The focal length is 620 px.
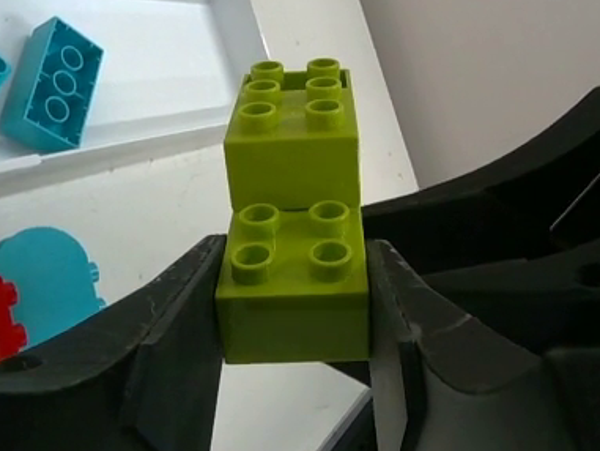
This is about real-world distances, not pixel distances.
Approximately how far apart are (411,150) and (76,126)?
52.4cm

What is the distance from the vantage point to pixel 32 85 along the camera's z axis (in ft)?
0.959

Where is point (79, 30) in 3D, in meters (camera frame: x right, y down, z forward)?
(-0.127, -0.112, 0.354)

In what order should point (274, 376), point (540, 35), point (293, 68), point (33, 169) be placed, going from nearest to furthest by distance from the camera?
1. point (33, 169)
2. point (274, 376)
3. point (293, 68)
4. point (540, 35)

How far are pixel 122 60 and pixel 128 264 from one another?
0.410ft

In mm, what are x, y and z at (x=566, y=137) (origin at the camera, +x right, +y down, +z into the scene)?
(87, -28, 195)

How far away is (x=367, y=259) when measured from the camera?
0.132m

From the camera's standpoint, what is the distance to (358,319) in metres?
0.128

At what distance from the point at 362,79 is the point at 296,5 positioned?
12.5 centimetres

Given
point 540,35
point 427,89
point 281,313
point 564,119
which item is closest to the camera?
point 281,313

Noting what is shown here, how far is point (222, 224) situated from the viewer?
42.8 centimetres

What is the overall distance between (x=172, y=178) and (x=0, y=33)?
0.129 metres

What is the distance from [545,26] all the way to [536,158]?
534 millimetres

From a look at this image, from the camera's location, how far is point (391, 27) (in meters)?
0.735

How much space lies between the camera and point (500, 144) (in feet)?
2.336

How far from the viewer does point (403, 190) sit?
27.36 inches

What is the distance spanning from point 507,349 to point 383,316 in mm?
27

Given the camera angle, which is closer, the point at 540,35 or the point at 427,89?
the point at 540,35

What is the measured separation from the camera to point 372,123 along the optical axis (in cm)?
66.2

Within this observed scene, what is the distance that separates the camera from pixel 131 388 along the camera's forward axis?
0.073 metres

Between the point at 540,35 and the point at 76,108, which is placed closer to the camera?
the point at 76,108

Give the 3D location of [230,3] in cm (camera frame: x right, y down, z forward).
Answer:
(-5.1, -16.5, 45.0)

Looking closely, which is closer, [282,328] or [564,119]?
[282,328]
